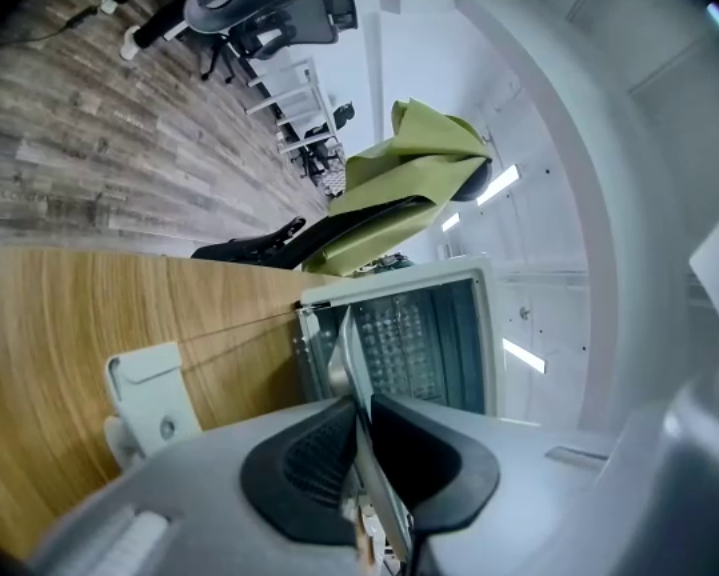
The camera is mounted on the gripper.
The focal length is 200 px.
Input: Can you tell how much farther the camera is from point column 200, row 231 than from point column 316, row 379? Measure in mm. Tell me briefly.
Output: Point column 200, row 231 is more remote from the camera than point column 316, row 379 by 738mm.
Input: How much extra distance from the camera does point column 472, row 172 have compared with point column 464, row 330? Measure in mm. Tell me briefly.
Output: Point column 472, row 172 sits deeper in the scene than point column 464, row 330, by 66mm.
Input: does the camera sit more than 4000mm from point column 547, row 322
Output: no
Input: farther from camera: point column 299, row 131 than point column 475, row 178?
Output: yes
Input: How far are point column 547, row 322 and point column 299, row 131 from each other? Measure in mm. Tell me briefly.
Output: A straight line from point column 547, row 322 to point column 299, row 131 would be 5027mm long.
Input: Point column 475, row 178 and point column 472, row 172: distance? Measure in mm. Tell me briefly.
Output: Straight-line distance, point column 475, row 178 to point column 472, row 172: 13mm.
